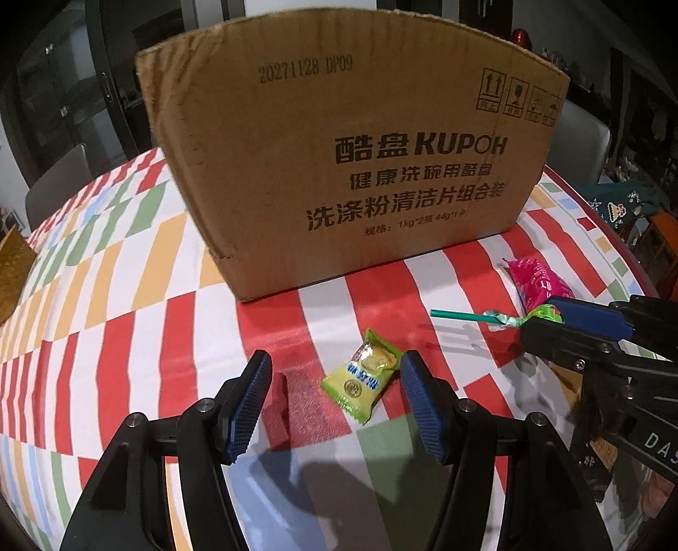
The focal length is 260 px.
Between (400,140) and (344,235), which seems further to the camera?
(344,235)

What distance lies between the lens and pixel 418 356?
110mm

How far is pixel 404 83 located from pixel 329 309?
0.128 m

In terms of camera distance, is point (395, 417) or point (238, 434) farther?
point (395, 417)

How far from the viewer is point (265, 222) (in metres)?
0.115

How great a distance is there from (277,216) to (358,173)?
1.65 inches

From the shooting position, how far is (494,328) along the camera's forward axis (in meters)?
0.144

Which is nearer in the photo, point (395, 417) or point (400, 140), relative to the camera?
point (400, 140)

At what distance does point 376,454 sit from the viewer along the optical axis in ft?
0.360

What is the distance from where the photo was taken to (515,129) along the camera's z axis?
101 millimetres

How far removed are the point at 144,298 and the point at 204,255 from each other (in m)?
0.063

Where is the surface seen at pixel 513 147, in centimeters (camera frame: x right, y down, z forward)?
(10.7, -8.5, 11.2)

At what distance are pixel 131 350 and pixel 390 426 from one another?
181 millimetres

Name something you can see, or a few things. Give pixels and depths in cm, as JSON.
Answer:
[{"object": "brown cardboard box", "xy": [352, 161], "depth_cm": 10.2}, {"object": "yellow-green candy packet", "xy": [363, 377], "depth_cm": 12.1}, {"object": "lollipop", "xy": [500, 318], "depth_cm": 10.8}]

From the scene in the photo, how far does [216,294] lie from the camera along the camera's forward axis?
0.554 feet

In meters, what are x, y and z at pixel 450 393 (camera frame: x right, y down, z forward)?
(0.042, 0.038, 0.083)

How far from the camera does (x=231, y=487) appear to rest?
0.323ft

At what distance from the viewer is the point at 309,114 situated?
8.0 cm
